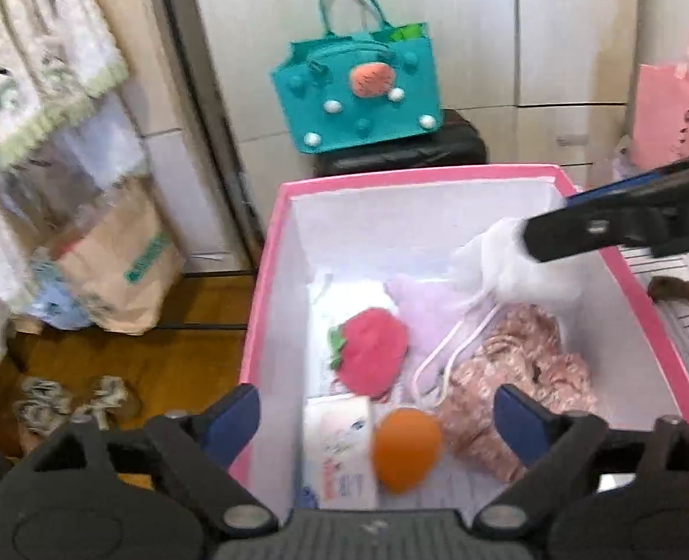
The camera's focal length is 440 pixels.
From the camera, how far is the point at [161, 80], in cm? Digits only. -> 101.5
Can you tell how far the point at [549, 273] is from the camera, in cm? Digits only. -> 25.8
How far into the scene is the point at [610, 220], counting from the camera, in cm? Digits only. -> 12.6
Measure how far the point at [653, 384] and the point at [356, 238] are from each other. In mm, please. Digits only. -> 235
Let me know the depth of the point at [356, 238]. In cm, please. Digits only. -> 34.0
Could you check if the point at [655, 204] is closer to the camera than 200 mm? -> Yes.
